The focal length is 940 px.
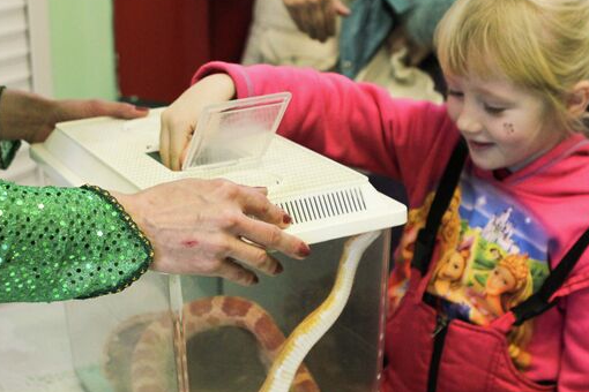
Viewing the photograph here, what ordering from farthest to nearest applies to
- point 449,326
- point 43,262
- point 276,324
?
point 449,326 > point 276,324 > point 43,262

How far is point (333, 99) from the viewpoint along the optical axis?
1.25 metres

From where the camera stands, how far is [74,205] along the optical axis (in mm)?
826

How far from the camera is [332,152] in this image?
1.27 metres

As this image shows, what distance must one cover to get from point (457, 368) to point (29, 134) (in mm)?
615

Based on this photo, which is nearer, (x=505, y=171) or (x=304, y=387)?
(x=304, y=387)

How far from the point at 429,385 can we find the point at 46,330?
0.55 m

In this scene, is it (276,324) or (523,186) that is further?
(523,186)

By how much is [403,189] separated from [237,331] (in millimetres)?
503

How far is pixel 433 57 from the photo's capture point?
1.56 m

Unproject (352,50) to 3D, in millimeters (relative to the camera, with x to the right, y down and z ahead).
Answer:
(94, -234, 1517)

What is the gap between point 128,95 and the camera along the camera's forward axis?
6.26ft

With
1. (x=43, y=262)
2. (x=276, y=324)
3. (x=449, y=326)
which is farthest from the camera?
(x=449, y=326)

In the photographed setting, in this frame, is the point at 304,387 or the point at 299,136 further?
the point at 299,136

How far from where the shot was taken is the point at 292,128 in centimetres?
123

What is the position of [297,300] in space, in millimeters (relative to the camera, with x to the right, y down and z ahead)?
(3, 108, 971)

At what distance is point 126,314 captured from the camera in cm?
103

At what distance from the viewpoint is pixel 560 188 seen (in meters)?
1.15

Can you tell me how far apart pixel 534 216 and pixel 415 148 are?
0.65 feet

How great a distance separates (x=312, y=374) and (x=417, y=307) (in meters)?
0.24

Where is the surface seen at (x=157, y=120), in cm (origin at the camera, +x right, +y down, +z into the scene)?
(-16, -9, 113)

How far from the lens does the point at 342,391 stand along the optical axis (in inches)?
40.6

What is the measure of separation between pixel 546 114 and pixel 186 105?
17.0 inches
